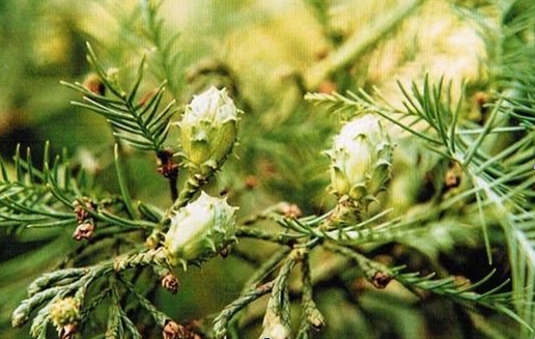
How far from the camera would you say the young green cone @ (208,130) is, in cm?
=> about 25.3 cm
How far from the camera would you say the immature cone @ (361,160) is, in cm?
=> about 25.2 cm
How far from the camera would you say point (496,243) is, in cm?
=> about 32.0 cm
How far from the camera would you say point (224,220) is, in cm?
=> about 24.6 cm
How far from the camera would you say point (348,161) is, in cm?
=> about 25.3 cm
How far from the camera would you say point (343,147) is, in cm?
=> about 25.4 cm
